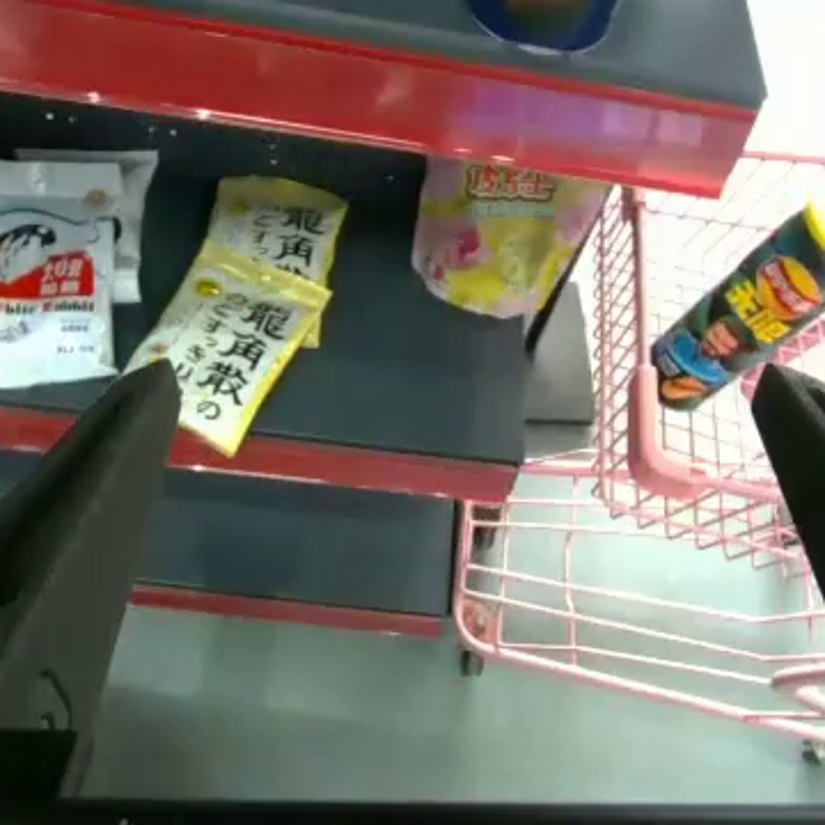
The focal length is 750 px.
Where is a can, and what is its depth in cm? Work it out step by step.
Position in the image: (816, 260)
Edges: (738, 268), (790, 338)
Size in pixels = sqrt((790 - 738)^2 + (338 - 268)^2) = 87 px
True size ≈ 6.0 cm
Depth = focal length * true size / size in pixels = 750 * 6.0 / 87 = 51.7 cm
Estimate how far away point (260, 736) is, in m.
1.04
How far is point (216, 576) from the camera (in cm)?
100.8
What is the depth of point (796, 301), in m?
0.50
